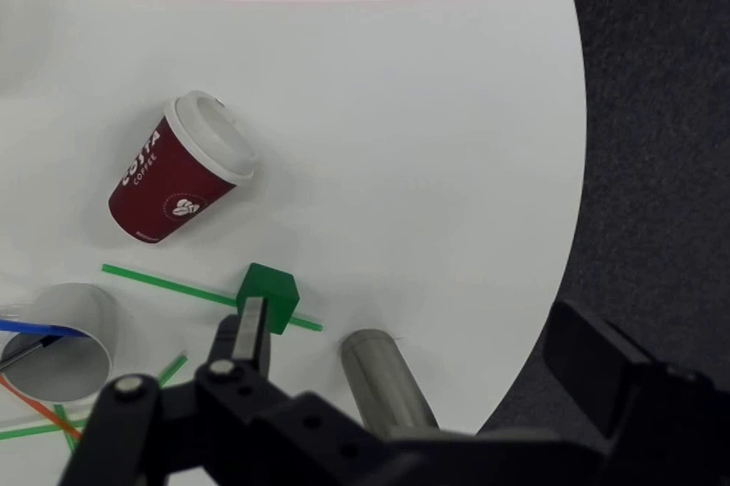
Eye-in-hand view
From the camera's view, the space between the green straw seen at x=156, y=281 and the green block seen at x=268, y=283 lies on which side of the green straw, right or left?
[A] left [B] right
B
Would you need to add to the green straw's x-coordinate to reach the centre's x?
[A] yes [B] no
A
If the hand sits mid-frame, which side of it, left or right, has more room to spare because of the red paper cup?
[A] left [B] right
B
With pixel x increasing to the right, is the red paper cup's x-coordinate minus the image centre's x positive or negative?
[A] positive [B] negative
B
